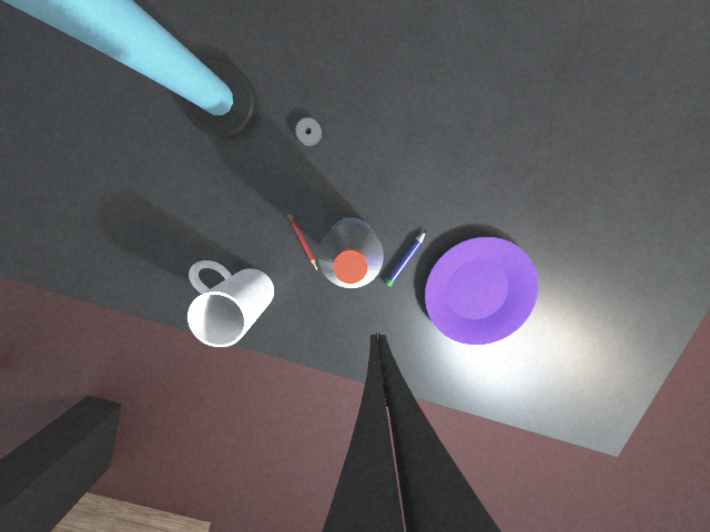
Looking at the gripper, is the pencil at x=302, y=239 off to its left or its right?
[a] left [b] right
a

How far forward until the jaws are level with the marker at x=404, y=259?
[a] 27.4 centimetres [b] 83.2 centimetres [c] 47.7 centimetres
a

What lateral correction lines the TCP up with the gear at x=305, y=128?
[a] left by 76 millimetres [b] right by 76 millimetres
a

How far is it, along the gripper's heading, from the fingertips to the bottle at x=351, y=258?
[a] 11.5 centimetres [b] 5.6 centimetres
a

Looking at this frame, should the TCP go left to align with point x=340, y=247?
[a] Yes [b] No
a

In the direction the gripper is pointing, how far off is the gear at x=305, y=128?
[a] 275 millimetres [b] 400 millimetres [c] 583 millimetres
a

